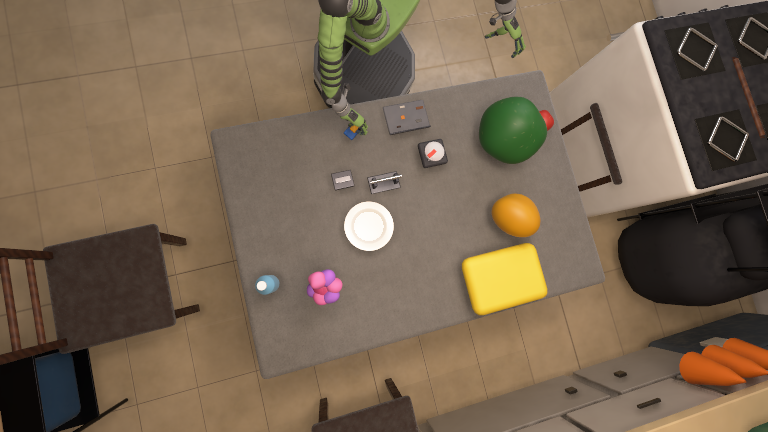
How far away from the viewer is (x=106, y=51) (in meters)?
2.50

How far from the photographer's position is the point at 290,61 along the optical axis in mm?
2656

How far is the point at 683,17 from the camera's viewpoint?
1994 mm

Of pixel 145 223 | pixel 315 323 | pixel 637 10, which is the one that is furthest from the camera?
pixel 637 10

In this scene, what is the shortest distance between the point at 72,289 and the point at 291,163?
3.824ft

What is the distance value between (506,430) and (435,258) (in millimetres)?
999

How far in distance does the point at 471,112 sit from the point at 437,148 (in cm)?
29.5

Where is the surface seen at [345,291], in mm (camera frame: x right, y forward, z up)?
(-167, 1748, -327)

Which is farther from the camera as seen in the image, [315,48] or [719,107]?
[315,48]

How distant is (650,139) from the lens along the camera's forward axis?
6.768 feet

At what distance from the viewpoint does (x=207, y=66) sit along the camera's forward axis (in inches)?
101.43

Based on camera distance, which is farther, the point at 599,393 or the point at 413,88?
the point at 413,88

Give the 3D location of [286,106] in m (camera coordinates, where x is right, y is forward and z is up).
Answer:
(-0.631, 2.611, 0.709)

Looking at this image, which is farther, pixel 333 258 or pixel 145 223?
pixel 145 223

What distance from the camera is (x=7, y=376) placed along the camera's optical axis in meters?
1.63

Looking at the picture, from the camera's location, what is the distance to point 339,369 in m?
2.44

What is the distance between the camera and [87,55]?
8.149ft

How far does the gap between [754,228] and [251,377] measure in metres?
2.82

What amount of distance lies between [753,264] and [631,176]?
71.4cm

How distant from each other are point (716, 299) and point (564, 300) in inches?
31.10

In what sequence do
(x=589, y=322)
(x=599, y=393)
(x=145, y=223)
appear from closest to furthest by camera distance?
(x=599, y=393) → (x=145, y=223) → (x=589, y=322)

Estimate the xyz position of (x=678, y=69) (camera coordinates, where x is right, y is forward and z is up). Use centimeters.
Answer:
(141.7, 194.1, 70.5)

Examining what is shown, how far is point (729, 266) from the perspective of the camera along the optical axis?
2129 millimetres
